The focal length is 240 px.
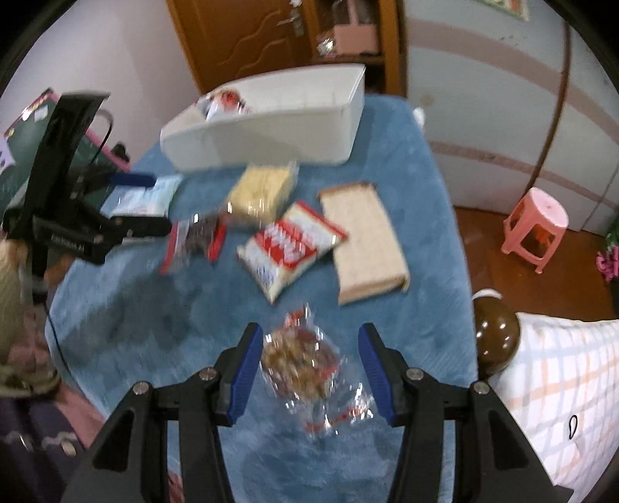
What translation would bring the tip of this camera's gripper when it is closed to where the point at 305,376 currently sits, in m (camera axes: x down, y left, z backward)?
(0.031, 0.004, -0.004)

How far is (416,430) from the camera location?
50mm

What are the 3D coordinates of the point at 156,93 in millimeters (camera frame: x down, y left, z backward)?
(-1030, 910, -890)

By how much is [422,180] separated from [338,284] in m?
0.165

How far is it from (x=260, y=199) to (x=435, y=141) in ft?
3.093

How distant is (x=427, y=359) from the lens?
5.69 inches

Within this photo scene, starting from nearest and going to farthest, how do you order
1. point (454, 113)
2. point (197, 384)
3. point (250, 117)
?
point (197, 384) < point (250, 117) < point (454, 113)

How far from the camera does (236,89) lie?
0.396 m

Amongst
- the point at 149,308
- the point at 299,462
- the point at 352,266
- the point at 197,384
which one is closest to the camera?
the point at 197,384

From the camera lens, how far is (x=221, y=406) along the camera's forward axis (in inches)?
2.45

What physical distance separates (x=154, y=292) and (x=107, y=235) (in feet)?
0.378

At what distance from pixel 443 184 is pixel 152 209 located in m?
0.369

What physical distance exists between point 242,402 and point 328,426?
0.089 m

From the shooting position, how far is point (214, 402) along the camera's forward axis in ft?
0.210

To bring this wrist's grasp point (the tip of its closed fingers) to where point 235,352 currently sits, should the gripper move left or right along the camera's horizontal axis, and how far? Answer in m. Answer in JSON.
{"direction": "left", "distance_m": 0.032}

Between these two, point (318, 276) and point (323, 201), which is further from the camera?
point (323, 201)

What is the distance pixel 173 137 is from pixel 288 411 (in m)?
0.371

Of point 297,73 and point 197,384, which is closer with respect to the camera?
point 197,384

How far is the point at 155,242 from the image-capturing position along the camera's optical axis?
26.2cm

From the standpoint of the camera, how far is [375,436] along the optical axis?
12.3 cm

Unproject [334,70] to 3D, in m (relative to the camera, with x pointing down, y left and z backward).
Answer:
(-0.367, -0.045, -0.329)

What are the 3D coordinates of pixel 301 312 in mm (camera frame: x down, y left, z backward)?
(35, 6, -180)

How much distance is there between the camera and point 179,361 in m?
0.173

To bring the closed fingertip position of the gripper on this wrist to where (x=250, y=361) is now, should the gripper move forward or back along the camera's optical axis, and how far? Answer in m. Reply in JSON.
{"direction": "back", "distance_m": 0.038}

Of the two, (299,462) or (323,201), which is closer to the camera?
(299,462)

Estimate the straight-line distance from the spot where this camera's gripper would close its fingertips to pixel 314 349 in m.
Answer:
0.023

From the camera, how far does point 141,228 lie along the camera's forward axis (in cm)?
14.4
